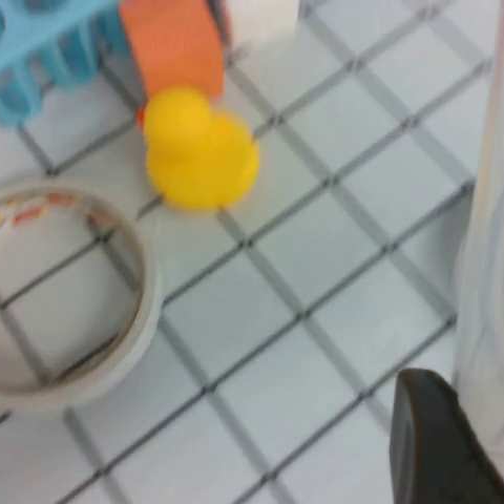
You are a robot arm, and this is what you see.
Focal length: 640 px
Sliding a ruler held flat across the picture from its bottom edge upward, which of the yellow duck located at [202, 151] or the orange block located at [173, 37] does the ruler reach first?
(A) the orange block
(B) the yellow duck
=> B
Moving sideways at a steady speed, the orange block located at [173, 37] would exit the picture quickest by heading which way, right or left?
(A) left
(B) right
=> A
